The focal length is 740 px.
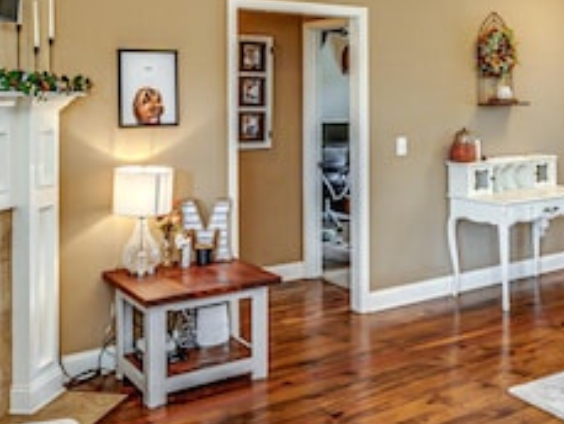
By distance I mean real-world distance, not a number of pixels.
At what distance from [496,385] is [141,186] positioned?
208 cm

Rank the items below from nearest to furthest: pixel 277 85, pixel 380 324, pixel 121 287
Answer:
1. pixel 121 287
2. pixel 380 324
3. pixel 277 85

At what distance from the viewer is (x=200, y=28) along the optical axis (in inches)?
170

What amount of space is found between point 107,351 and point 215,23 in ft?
6.30

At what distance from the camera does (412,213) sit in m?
5.34

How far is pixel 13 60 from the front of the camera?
369cm

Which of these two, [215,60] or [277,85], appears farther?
[277,85]

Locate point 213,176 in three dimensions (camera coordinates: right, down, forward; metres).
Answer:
(-0.39, -0.23, 4.48)

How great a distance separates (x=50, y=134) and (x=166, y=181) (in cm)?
59

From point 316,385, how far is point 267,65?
2.89m

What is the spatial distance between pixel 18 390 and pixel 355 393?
157 centimetres

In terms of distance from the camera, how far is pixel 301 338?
4675 mm

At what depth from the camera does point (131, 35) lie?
411 centimetres

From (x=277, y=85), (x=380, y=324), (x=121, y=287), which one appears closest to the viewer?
(x=121, y=287)

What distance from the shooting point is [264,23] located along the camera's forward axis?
5897 mm

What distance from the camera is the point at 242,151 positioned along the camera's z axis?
591cm

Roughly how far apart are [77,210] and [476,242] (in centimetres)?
303

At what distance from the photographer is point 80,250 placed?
4.12 meters

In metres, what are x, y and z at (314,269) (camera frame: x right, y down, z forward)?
(0.29, 0.46, 6.17)

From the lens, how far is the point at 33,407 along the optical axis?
372cm

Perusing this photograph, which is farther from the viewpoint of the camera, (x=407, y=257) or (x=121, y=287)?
(x=407, y=257)

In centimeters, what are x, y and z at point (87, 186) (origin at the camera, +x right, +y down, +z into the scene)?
(-101, -15, 411)
